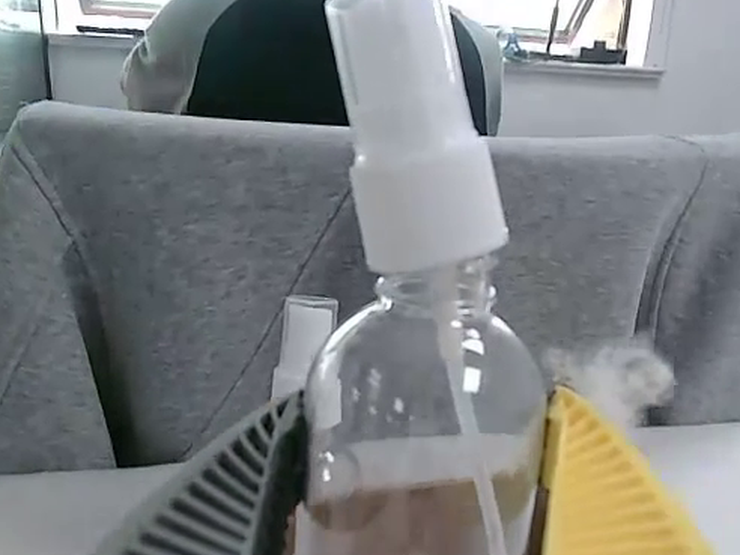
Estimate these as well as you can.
Which is farther away in this picture, the bottle @ 415,462 or the spot at pixel 118,411?
Answer:
spot at pixel 118,411
